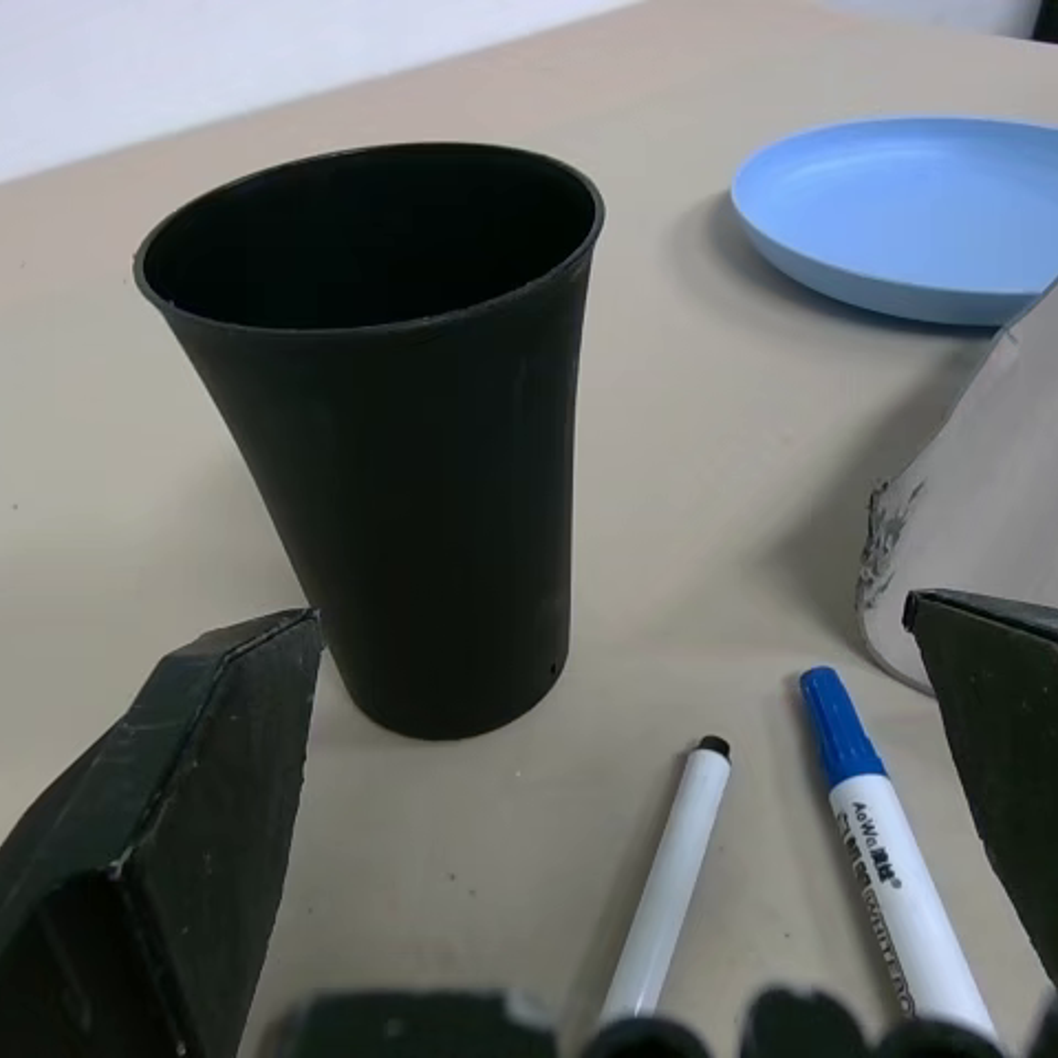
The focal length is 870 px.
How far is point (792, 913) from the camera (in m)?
0.17
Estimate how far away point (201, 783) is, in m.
0.07
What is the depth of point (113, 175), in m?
0.51
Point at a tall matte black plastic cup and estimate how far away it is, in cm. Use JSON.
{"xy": [389, 422], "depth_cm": 14.2}
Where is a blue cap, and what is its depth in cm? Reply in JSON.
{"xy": [840, 726], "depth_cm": 19.0}
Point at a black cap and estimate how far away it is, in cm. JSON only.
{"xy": [715, 746], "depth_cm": 18.7}
